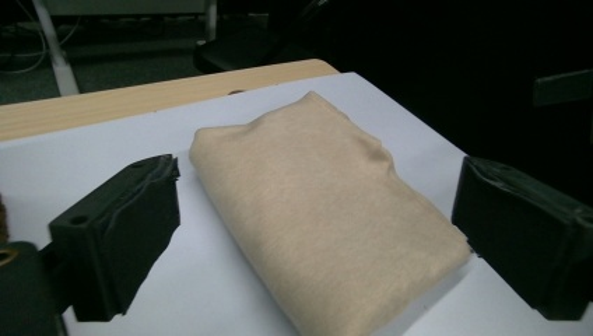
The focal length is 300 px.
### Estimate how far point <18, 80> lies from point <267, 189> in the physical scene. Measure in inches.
About 64.4 in apart.

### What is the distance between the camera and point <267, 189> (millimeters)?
It's about 278 mm away.

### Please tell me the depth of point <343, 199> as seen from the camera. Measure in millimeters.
Somewhere near 312 mm.

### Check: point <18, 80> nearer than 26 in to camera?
no

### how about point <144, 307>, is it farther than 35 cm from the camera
no

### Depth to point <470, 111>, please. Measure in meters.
It's about 0.577 m away.

